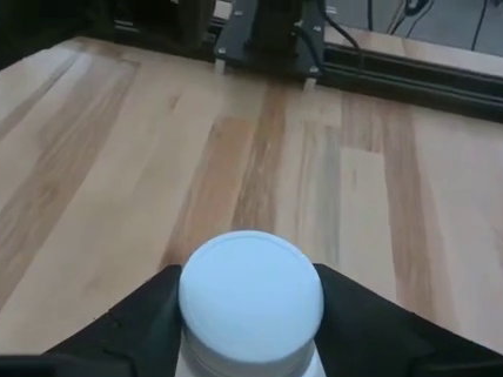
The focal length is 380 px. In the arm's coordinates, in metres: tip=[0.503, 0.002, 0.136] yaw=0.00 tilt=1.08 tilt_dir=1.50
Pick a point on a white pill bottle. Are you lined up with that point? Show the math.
White pill bottle: at (249, 300)
Going straight down, the gripper lands at: (245, 279)
Gap right in the picture ≈ -0.003 m
Gap up in the picture ≈ -0.014 m
Picture right, in the arm's axes = (cos(yaw), sin(yaw)) = (cos(0.00), sin(0.00)) = (1.000, 0.000)
Picture up, in the arm's axes = (-sin(yaw), cos(yaw)) = (0.000, 1.000)
Move = gap right × picture right + gap up × picture up = -0.003 × (1.000, 0.000) + (-0.014) × (0.000, 1.000) = (-0.003, -0.014) m
Goal = tip + move = (0.503, 0.002) + (-0.003, -0.014) = (0.500, -0.012) m
Length of the move = √((-0.003)² + (-0.014)²) = 0.014 m
Lined up (within 0.02 m)? 0.014 < 0.02, so yes
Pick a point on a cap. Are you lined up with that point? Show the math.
Cap: at (243, 351)
Going straight down, the gripper lands at: (245, 279)
Gap right in the picture ≈ -0.004 m
Gap up in the picture ≈ -0.025 m
Picture right, in the arm's axes = (cos(yaw), sin(yaw)) = (cos(0.00), sin(0.00)) = (1.000, 0.000)
Picture up, in the arm's axes = (-sin(yaw), cos(yaw)) = (0.000, 1.000)
Move = gap right × picture right + gap up × picture up = -0.004 × (1.000, 0.000) + (-0.025) × (0.000, 1.000) = (-0.004, -0.025) m
Goal = tip + move = (0.503, 0.002) + (-0.004, -0.025) = (0.499, -0.023) m
Length of the move = √((-0.004)² + (-0.025)²) = 0.025 m
Lined up (within 0.02 m)? 0.025 ≥ 0.02, so no
